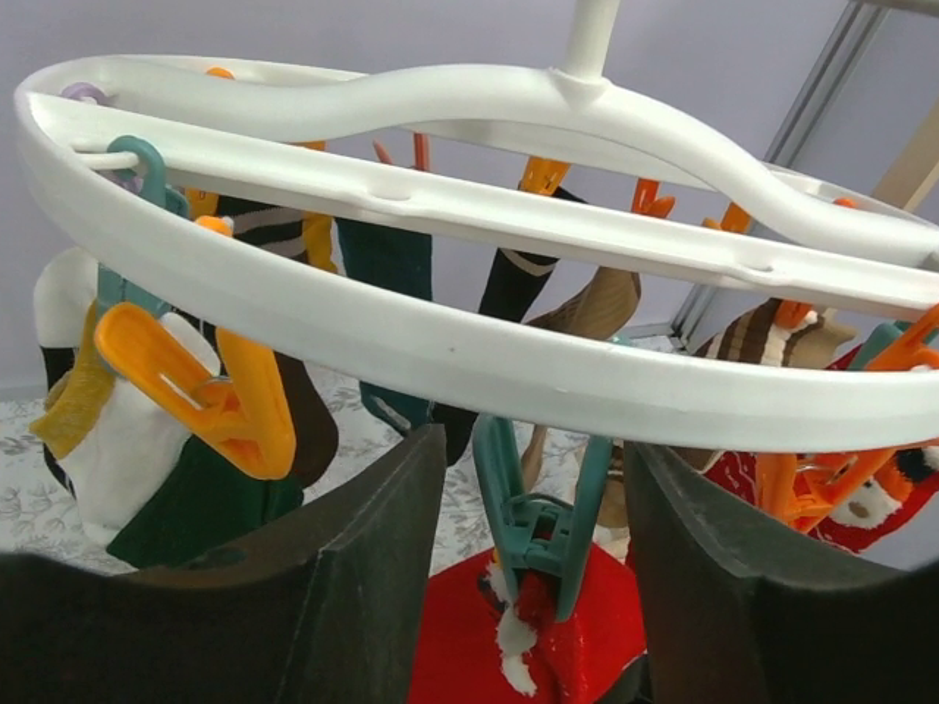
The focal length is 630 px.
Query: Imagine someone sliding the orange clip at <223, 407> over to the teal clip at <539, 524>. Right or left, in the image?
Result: Right.
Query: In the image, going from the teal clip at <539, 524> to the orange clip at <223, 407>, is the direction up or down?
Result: Up.
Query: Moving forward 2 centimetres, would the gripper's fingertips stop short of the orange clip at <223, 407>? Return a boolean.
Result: False
